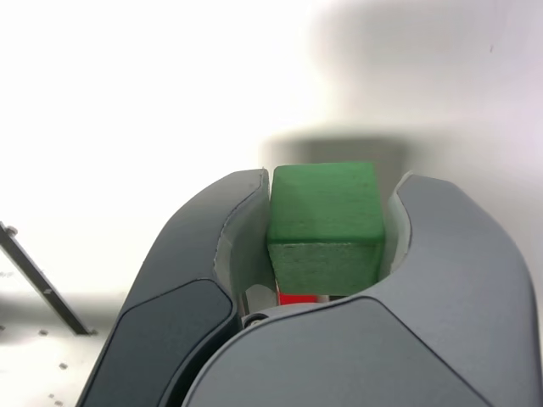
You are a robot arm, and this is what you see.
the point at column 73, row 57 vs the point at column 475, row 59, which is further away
The point at column 73, row 57.
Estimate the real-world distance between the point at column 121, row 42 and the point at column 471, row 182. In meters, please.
0.207 m.
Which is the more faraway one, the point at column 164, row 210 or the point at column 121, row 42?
The point at column 164, row 210.
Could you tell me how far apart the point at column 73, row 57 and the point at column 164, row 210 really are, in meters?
0.106 m.
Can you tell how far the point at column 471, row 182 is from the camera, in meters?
0.188 m.
